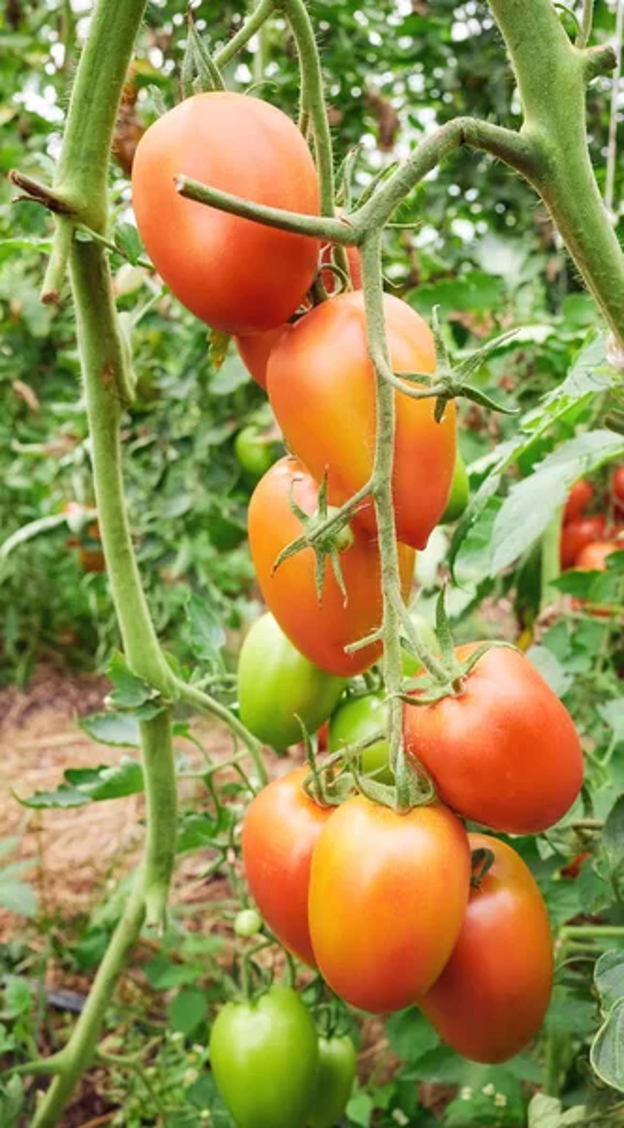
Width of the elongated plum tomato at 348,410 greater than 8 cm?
no

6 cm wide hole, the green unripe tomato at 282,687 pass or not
yes

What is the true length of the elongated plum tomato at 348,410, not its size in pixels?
around 7.1 cm

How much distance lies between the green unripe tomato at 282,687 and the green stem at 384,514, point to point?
around 16.3 cm

